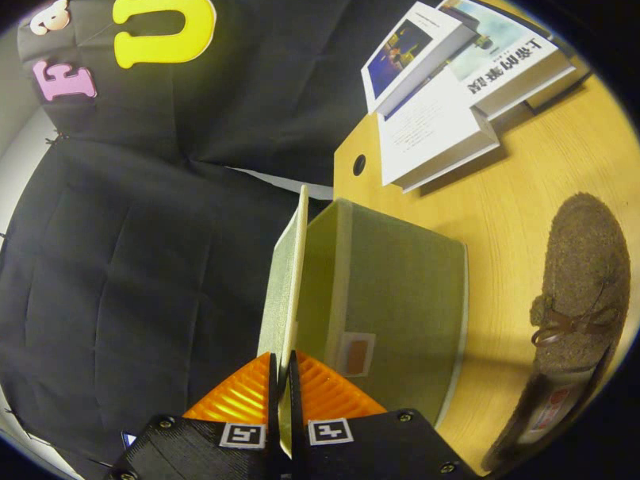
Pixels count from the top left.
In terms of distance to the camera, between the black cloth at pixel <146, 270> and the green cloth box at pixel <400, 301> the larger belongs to the black cloth.
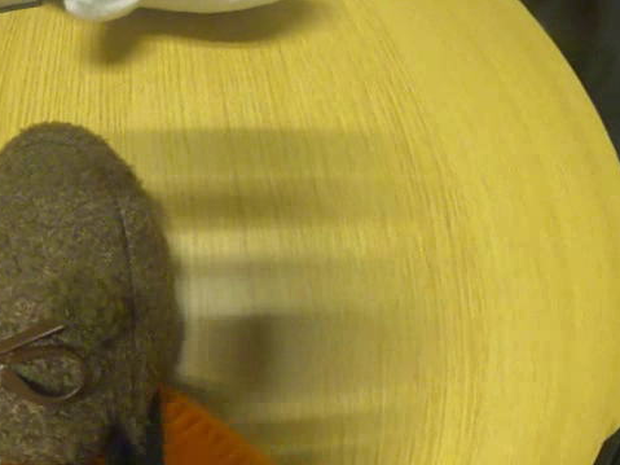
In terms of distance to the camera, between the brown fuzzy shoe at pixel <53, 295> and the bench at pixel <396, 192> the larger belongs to the bench.
